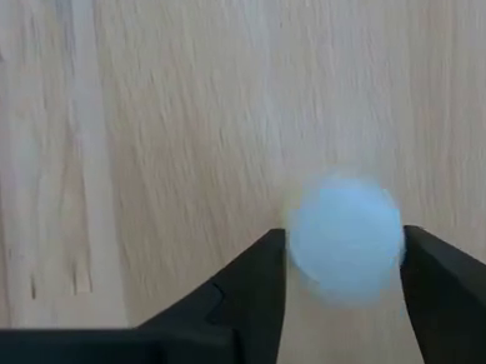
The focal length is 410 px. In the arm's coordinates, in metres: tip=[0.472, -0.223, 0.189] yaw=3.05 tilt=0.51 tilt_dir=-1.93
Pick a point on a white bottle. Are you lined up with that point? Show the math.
White bottle: at (346, 239)
Spot straight below the gripper: (342, 245)
Gap right in the picture ≈ -0.004 m
Gap up in the picture ≈ 0.003 m
Picture right, in the arm's axes = (cos(yaw), sin(yaw)) = (cos(3.05), sin(3.05)) = (-0.996, 0.091)
Picture up, in the arm's axes = (-sin(yaw), cos(yaw)) = (-0.091, -0.996)
Move = gap right × picture right + gap up × picture up = -0.004 × (-0.996, 0.091) + 0.003 × (-0.091, -0.996) = (0.004, -0.003) m
Goal = tip + move = (0.472, -0.223) + (0.004, -0.003) = (0.476, -0.226) m
Length of the move = √(0.004² + (-0.003)²) = 0.005 m
Lined up (within 0.02 m)? 0.005 < 0.02, so yes
